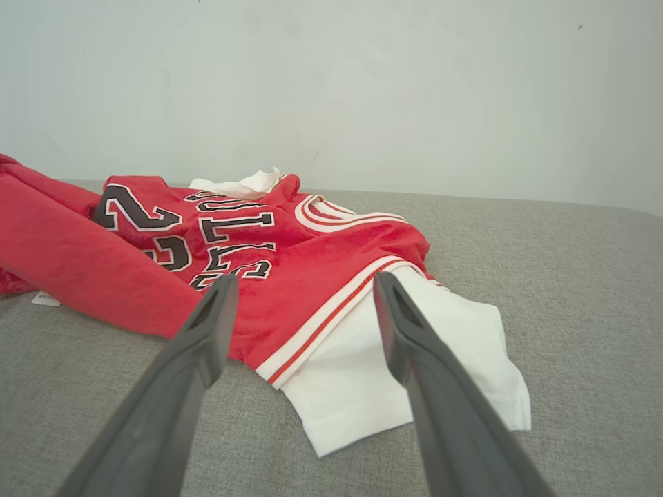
Q: Is it more than 30 cm from the camera to the sleeve located at (373, 373)? Reply YES or NO.
A: NO
Q: Is it more than 30 cm from the camera to the spot at (385, 26)? Reply YES or NO.
A: YES
Q: Is it more than 20 cm from the camera to the garment located at (262, 241)? Reply YES or NO.
A: YES
Q: Is it more than 17 cm from the camera to the spot at (621, 306)? Reply YES or NO.
A: YES
Q: Is it more than 30 cm from the camera to the spot at (356, 411)? Reply YES or NO.
A: NO
Q: Is it more than 30 cm from the camera to the spot at (411, 51)? Reply YES or NO.
A: YES
